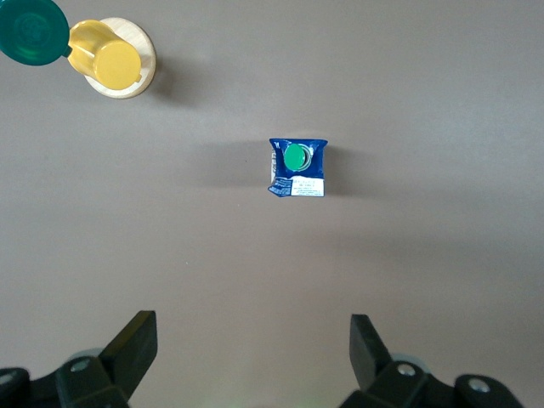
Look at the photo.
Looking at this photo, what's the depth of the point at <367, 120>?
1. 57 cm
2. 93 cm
1
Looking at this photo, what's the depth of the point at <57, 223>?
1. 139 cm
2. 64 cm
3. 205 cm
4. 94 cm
2
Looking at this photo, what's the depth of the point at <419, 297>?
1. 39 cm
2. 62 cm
2
